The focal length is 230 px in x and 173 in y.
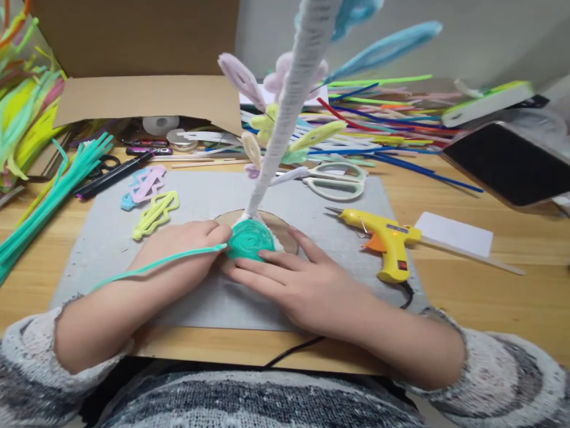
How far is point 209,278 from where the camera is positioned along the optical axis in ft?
0.870

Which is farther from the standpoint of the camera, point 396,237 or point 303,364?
point 396,237

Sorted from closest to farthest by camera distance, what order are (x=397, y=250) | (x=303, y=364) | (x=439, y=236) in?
(x=303, y=364), (x=397, y=250), (x=439, y=236)

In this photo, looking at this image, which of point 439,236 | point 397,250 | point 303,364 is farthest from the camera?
point 439,236

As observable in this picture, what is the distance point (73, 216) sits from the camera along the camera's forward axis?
27.4 centimetres

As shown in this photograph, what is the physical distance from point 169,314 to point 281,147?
0.257 metres

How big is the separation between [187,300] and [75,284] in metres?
0.143

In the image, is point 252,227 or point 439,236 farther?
point 439,236

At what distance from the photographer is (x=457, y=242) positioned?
0.389 meters

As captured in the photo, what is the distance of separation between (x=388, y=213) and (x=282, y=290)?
0.244 m

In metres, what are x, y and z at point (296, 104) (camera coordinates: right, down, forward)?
(0.005, -0.088, 0.156)

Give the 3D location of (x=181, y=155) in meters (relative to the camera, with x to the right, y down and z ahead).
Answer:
(-0.176, -0.134, 0.381)

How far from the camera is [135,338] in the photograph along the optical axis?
0.213 metres

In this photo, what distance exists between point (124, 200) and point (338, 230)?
1.027 feet

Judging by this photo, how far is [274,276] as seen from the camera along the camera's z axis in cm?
22.9

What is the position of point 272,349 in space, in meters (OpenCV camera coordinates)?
(-0.012, 0.191, 0.245)

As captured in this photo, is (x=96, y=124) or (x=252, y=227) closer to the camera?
(x=252, y=227)

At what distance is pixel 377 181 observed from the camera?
0.439 meters

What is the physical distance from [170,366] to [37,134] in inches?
19.78

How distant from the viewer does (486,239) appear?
1.326 feet

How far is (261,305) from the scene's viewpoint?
0.269 meters

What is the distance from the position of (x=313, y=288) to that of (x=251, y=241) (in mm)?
107

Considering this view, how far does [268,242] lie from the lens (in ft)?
0.975
